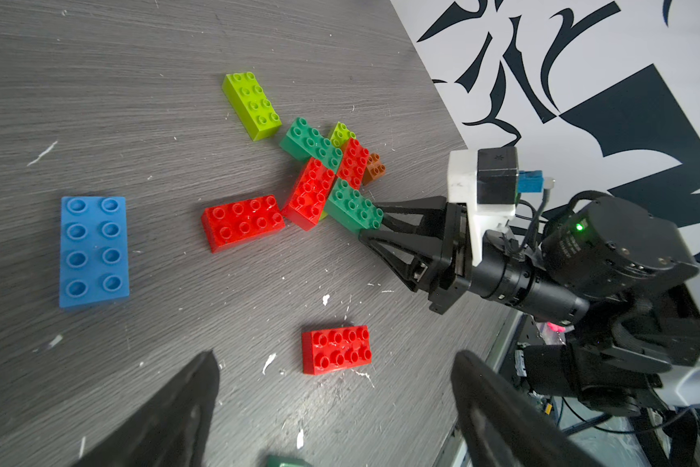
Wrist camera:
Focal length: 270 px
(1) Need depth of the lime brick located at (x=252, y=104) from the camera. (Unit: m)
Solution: 0.282 metres
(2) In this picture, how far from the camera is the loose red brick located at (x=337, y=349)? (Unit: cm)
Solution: 24.2 centimetres
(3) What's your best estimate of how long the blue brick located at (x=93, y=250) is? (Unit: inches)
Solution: 2.5 inches
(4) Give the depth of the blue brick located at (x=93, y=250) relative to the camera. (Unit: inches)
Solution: 6.6 inches
